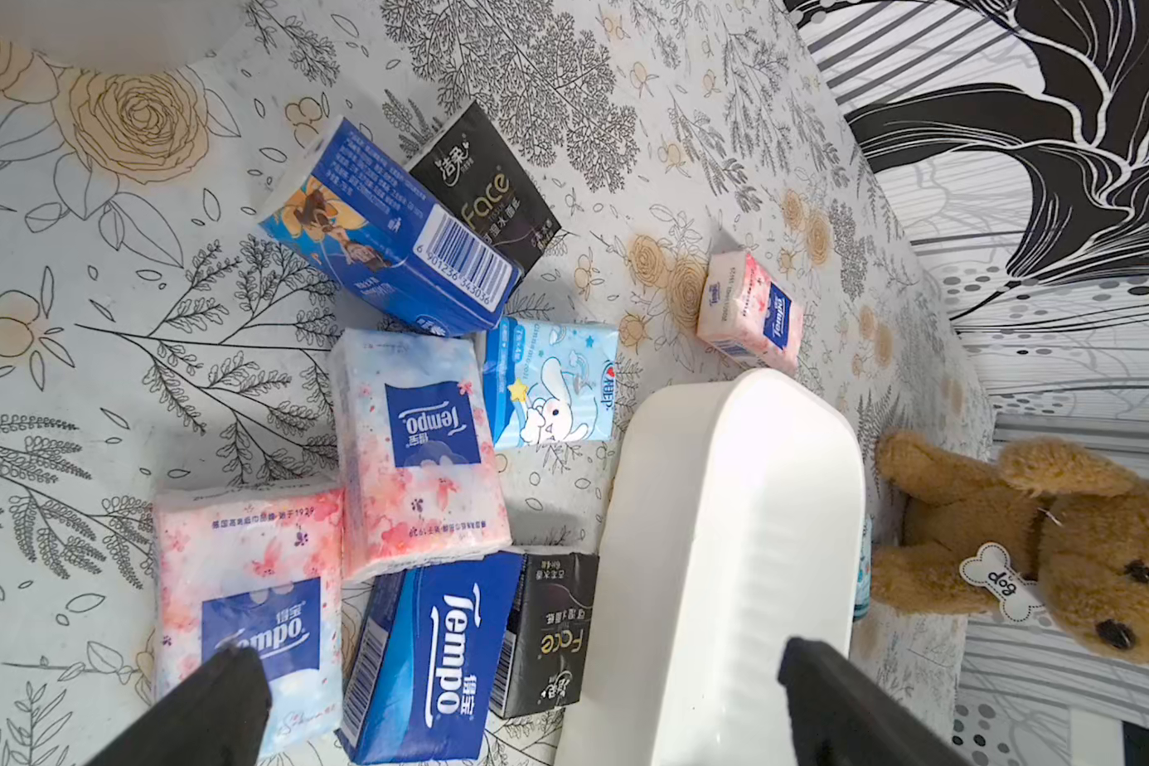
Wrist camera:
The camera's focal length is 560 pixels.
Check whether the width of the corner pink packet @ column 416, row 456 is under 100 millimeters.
Yes
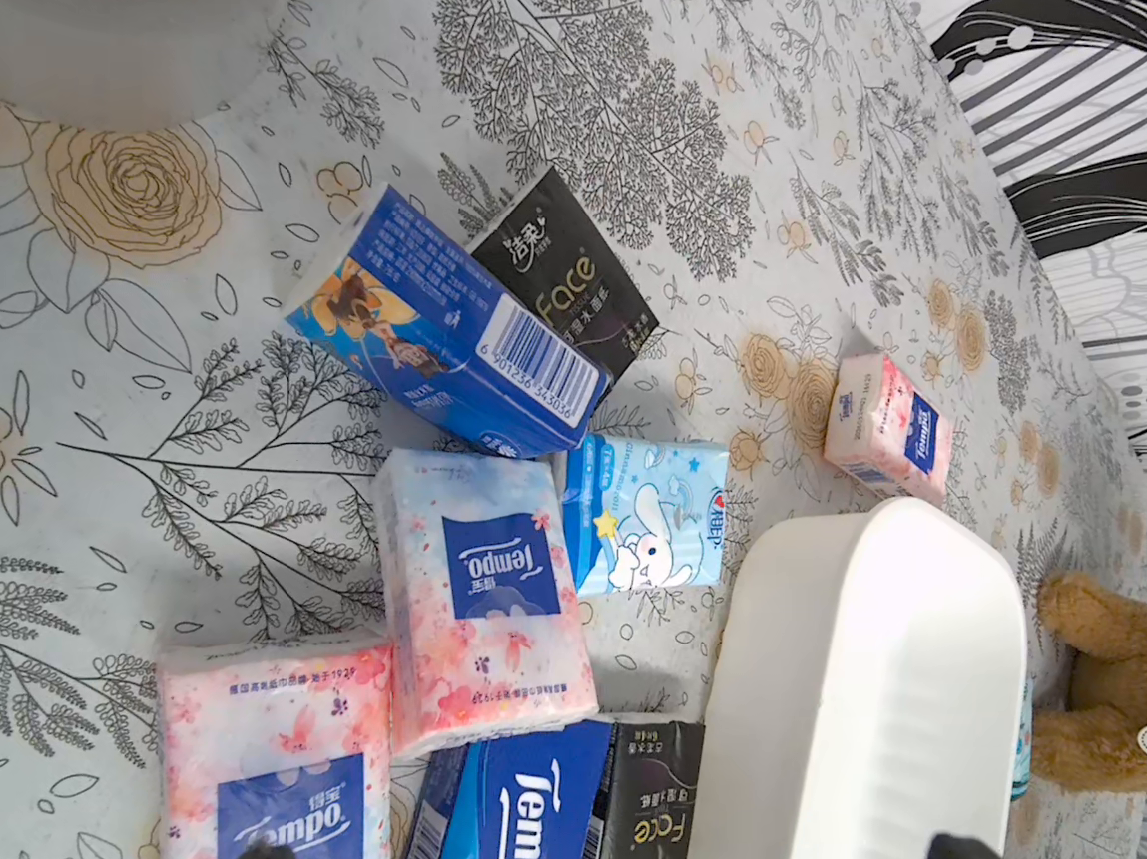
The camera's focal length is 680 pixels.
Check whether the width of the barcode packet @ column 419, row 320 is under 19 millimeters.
No
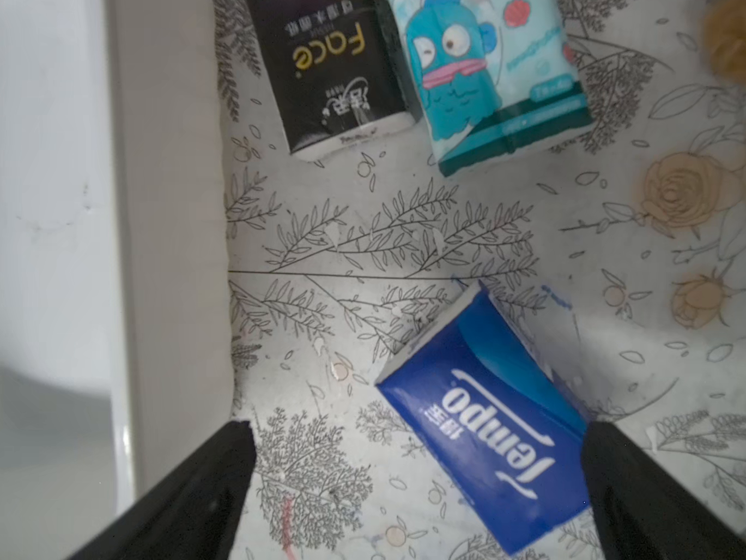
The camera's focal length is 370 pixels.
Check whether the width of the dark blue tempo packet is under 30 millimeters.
No
